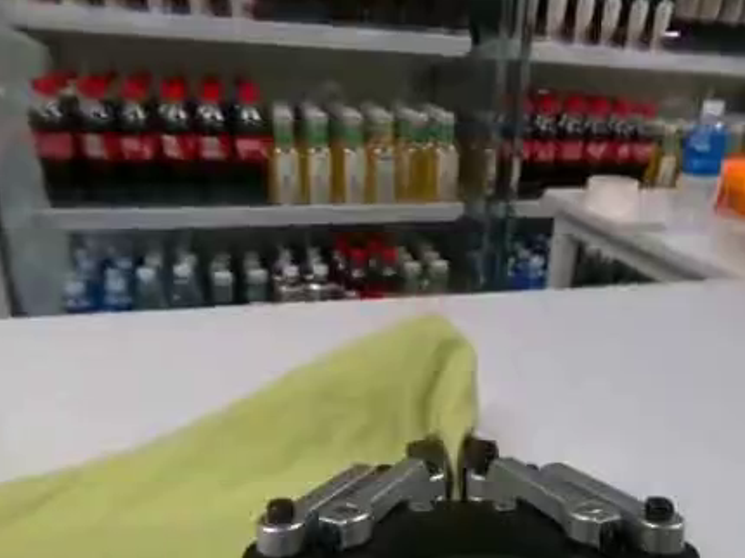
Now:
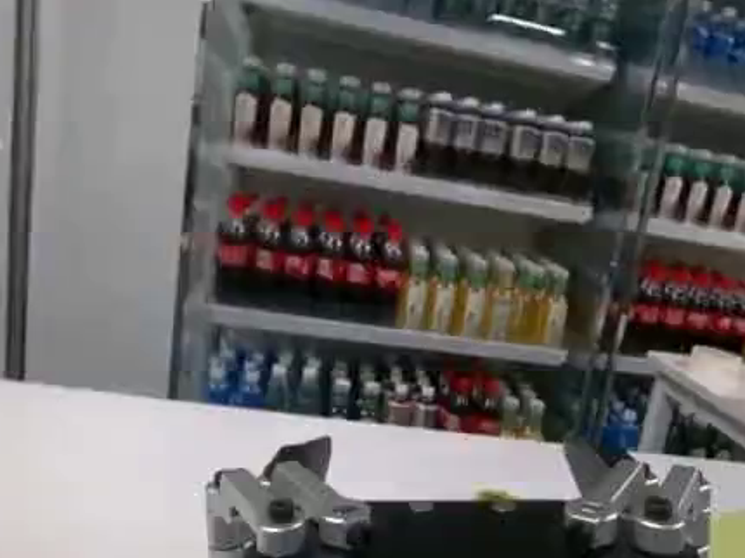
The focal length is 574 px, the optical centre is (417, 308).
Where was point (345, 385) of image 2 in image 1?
[226, 277]
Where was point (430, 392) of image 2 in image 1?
[323, 270]
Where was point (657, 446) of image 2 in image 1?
[563, 284]
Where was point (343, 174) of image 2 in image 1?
[173, 27]
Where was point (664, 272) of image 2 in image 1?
[557, 104]
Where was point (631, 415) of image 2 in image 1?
[538, 260]
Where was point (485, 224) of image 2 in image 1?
[360, 75]
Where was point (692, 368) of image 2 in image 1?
[590, 200]
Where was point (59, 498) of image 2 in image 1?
out of view
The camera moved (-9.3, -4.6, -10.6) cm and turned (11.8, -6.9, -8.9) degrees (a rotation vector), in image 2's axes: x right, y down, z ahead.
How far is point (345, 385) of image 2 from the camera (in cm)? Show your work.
Match in image 1: (226, 277)
Lens distortion: small
With the camera's turn undone = (226, 277) rotated by (-11.8, 6.9, 8.9) degrees = (297, 371)
Shift in x = 297 − 345 = -48 px
Pixels from centre = 297 − 417 = -120 px
Depth = (focal length × move right − pixels from centre × move ahead) / shift = (574 × (-9.3) − (-120) × (-10.6)) / (-48) = (-5338.2 − 1272) / (-48) = -6610.2 / (-48) = 137.7 cm
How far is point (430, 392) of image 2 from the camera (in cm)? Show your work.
Match in image 1: (323, 270)
Lens distortion: small
With the camera's turn undone = (323, 270) rotated by (-11.8, 6.9, 8.9) degrees = (390, 379)
Shift in x = 390 − 430 = -40 px
Pixels from centre = 390 − 417 = -27 px
Depth = (focal length × move right − pixels from centre × move ahead) / shift = (574 × (-9.3) − (-27) × (-10.6)) / (-40) = (-5338.2 − 286.2) / (-40) = -5624.4 / (-40) = 140.6 cm
